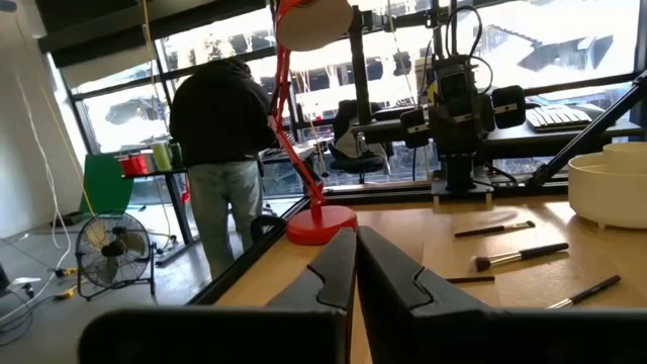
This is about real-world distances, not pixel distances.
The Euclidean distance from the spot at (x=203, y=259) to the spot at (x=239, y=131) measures 1.6 meters.
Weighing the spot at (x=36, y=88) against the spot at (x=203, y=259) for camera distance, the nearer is the spot at (x=203, y=259).
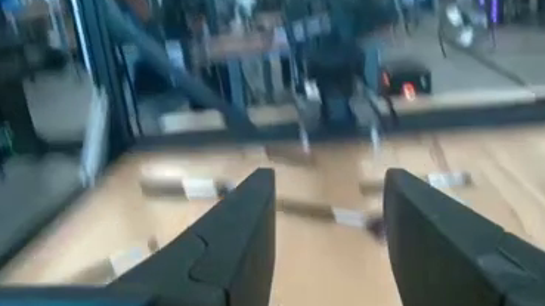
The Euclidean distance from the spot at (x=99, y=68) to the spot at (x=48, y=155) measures 0.2 meters.
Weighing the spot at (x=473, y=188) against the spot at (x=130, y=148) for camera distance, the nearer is the spot at (x=473, y=188).
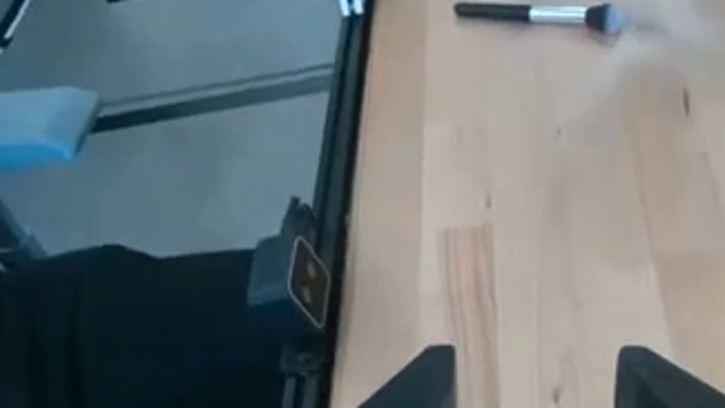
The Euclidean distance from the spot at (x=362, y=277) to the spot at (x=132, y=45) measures 2.1 meters.
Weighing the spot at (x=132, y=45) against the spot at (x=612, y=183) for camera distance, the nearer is the spot at (x=612, y=183).
